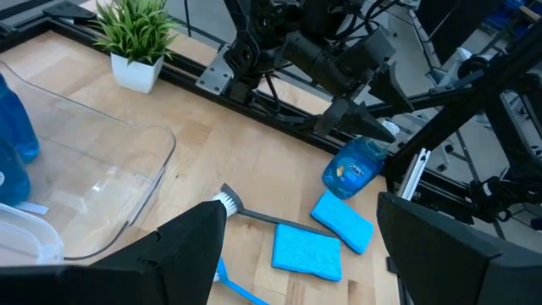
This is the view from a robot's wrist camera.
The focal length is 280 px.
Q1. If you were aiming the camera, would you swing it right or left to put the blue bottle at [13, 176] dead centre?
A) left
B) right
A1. A)

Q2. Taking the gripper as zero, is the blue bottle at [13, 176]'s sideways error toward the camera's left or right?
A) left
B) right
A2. A)

